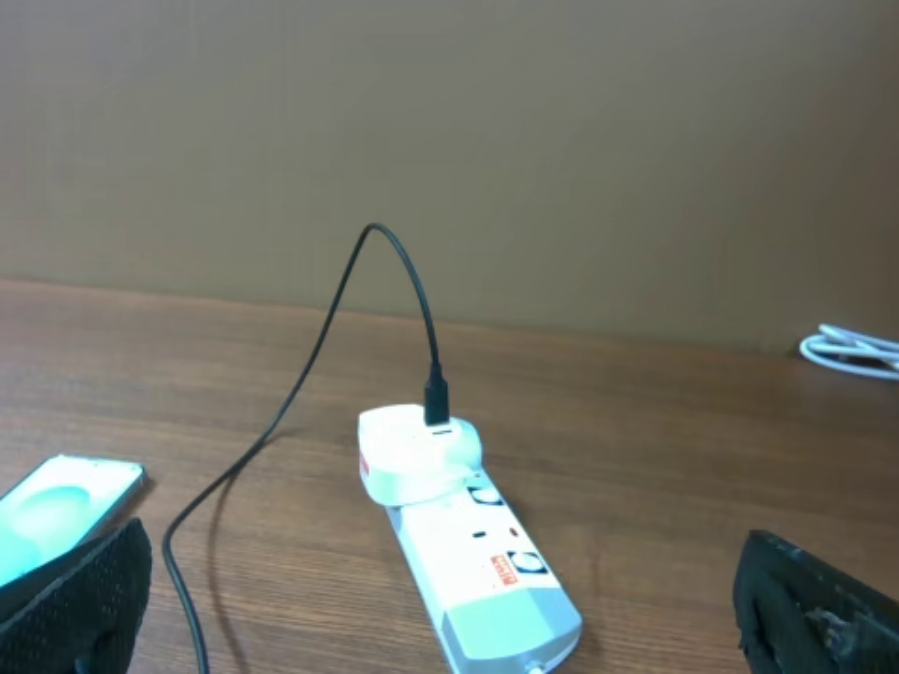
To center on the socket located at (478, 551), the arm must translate right.
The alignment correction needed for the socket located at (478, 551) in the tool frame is 1.7 cm right and 16.2 cm down.
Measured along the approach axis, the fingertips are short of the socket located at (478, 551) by 16.9 cm.
